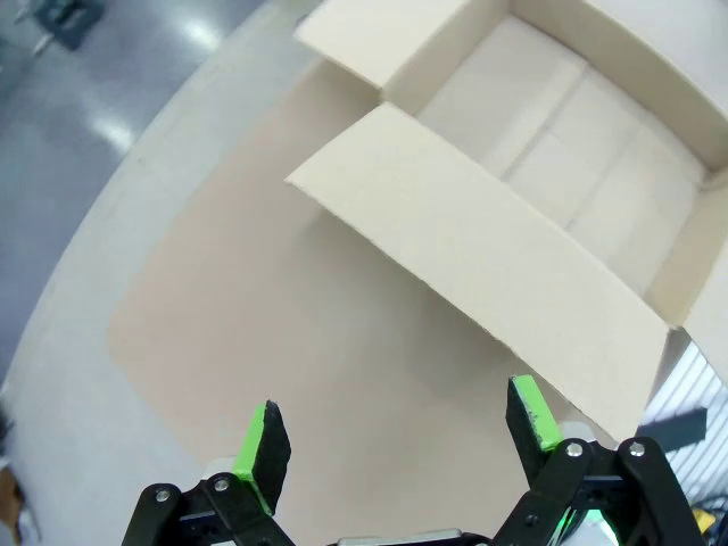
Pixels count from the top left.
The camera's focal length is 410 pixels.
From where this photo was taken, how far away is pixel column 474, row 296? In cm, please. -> 29.3
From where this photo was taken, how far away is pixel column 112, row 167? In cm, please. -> 158.9
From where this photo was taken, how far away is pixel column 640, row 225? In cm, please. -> 40.2
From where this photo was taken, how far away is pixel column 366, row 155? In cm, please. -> 32.7
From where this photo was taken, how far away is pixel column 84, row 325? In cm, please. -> 153.1
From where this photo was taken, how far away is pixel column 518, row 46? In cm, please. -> 44.1
